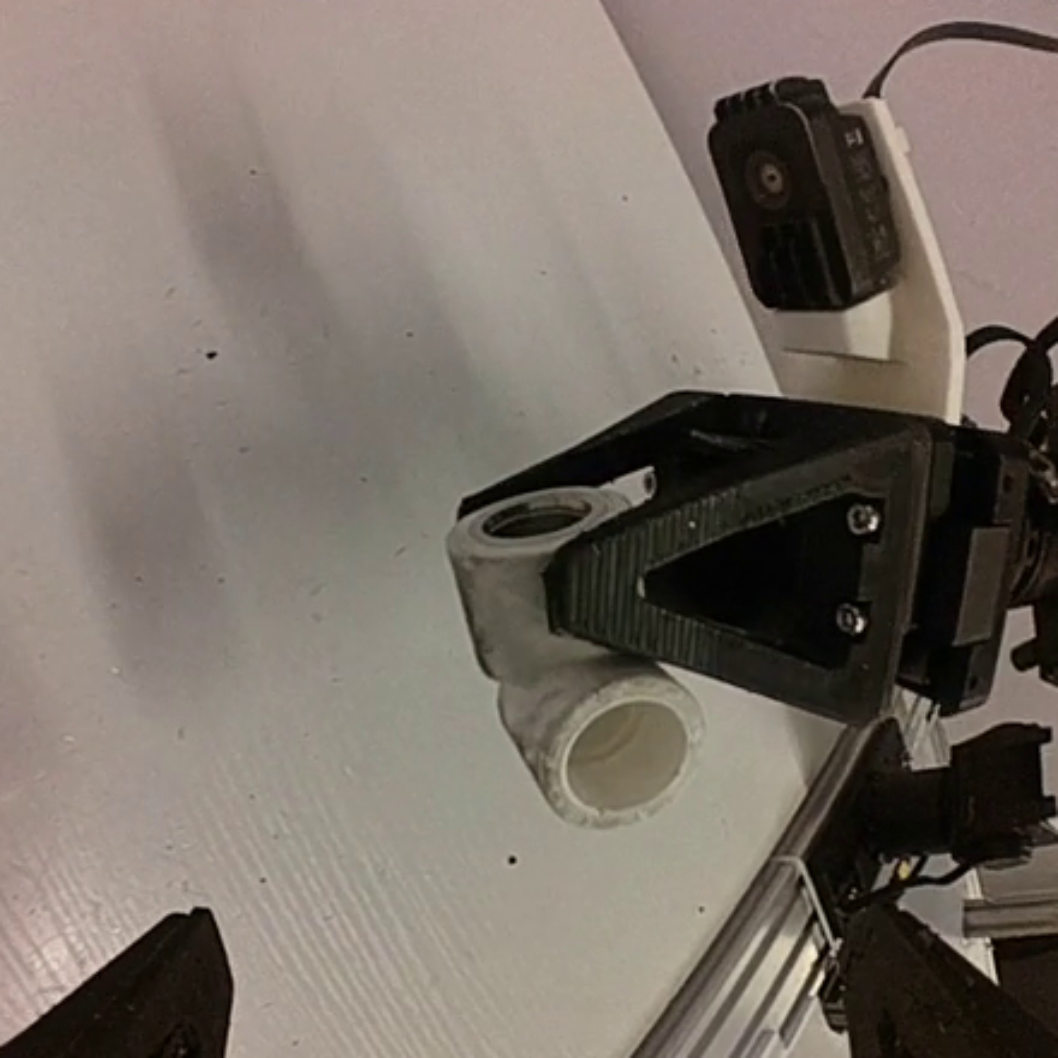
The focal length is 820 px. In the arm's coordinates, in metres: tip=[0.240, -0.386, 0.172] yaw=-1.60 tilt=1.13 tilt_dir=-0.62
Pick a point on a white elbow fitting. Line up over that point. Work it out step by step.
White elbow fitting: at (602, 727)
Going straight down, the gripper lands at: (95, 883)
Gap right in the picture: about 0.044 m
Gap up in the picture: about 0.040 m
Picture right, in the arm's axes = (cos(yaw), sin(yaw)) = (cos(-1.60), sin(-1.60)) = (-0.029, -1.000)
Picture up, in the arm's axes = (-sin(yaw), cos(yaw)) = (1.000, -0.029)
Move = gap right * picture right + gap up * picture up = 0.044 * (-0.029, -1.000) + 0.040 * (1.000, -0.029) = (0.039, -0.045) m
New position = tip + move = (0.240, -0.386) + (0.039, -0.045) = (0.279, -0.431) m
Distance to move = sqrt(0.039^2 + (-0.045)^2) = 0.060 m
Lined up before the move (within 0.02 m)? 0.060 >= 0.02, so no
